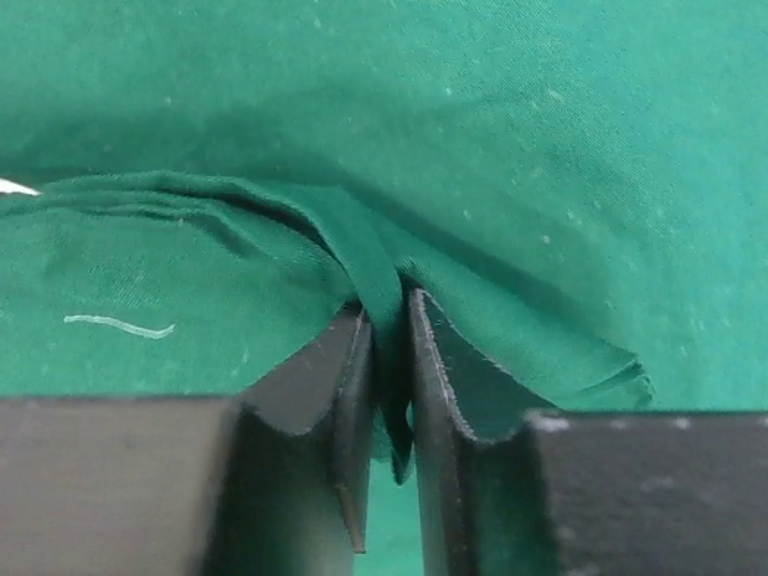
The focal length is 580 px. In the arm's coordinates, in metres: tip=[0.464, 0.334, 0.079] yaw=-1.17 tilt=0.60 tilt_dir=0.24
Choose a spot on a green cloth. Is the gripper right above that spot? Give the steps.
Green cloth: at (546, 97)
Spot straight below the gripper: (391, 302)
Offset right in the picture ≈ 0.058 m
Offset up in the picture ≈ 0.049 m
Picture right, in the arm's axes = (cos(yaw), sin(yaw)) = (cos(-1.17), sin(-1.17)) = (0.390, -0.921)
Picture up, in the arm's axes = (-sin(yaw), cos(yaw)) = (0.921, 0.390)
Move = offset right × picture right + offset up × picture up = 0.058 × (0.390, -0.921) + 0.049 × (0.921, 0.390) = (0.068, -0.034) m
Target = tip + move = (0.464, 0.334) + (0.068, -0.034) = (0.532, 0.300) m
Length of the move = √(0.068² + (-0.034)²) = 0.076 m
Lined up (within 0.02 m)? 0.076 ≥ 0.02, so no
